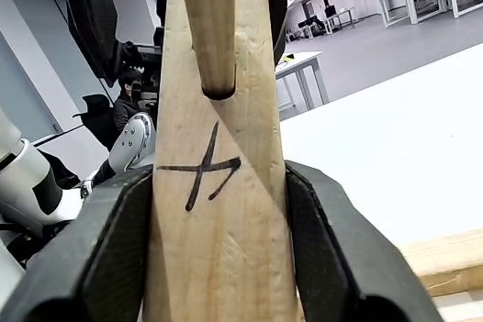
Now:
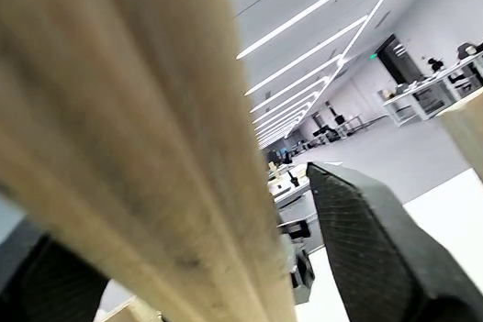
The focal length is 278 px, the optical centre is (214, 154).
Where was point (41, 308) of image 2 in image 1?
on the gripper
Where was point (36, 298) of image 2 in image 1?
on the gripper
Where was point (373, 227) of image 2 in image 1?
on the gripper
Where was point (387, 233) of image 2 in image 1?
on the gripper
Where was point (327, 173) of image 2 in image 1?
on the gripper
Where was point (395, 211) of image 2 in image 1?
on the gripper
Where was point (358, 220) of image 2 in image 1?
on the gripper
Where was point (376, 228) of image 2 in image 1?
on the gripper
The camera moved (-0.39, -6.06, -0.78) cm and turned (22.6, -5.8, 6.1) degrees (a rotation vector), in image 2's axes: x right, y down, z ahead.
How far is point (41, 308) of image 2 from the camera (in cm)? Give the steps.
Match in image 1: it moves with the camera, so can't triangulate
Depth: about 5.6 cm
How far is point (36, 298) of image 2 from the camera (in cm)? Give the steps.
Match in image 1: it moves with the camera, so can't triangulate
Depth: about 5.4 cm
